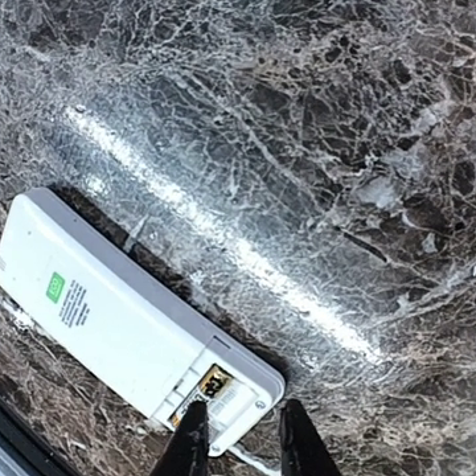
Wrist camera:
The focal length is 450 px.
Input: I'm aiming for the small green sticker located at x=57, y=283: left or right from here?
Output: Left
Input: How far should I advance the hand so its fingertips are level with the small green sticker located at x=57, y=283? A rough figure will do.
Output: 0.08 m
